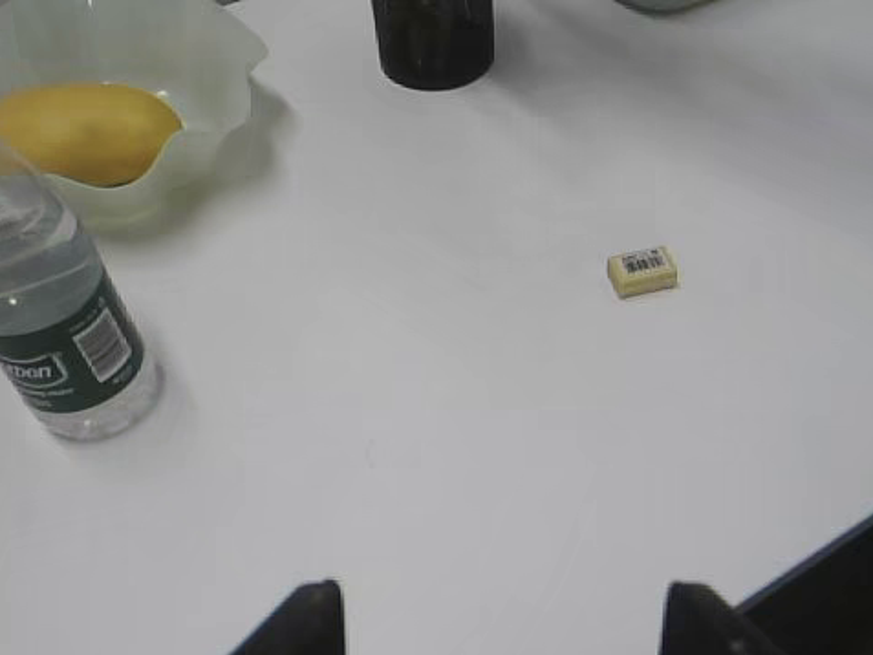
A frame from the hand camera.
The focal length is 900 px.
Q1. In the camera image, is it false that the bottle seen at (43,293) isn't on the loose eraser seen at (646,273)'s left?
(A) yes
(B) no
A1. (A) yes

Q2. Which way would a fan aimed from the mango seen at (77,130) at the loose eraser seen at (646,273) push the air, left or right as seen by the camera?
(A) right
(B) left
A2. (A) right

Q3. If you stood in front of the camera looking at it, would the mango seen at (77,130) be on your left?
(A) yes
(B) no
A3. (B) no

